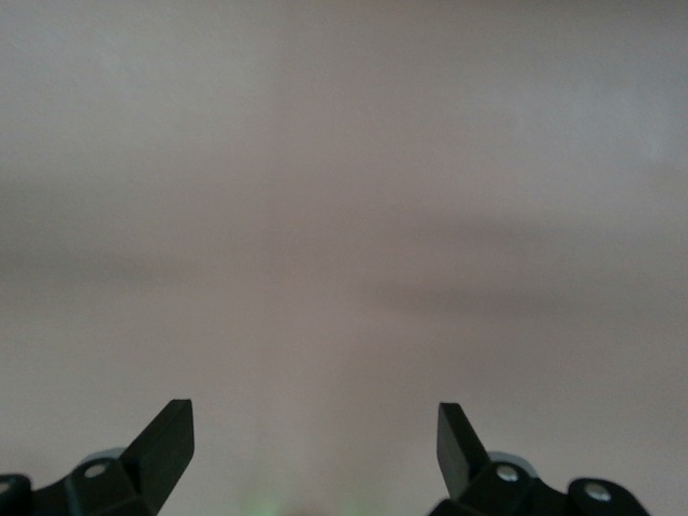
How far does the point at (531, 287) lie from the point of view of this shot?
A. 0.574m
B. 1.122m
A
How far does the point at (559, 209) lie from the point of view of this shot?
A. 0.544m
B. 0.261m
A
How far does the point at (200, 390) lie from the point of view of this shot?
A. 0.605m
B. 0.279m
A
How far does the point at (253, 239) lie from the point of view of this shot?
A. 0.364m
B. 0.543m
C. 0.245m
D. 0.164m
B
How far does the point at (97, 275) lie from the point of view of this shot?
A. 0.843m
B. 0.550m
B
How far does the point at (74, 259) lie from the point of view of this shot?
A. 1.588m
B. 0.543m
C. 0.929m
B
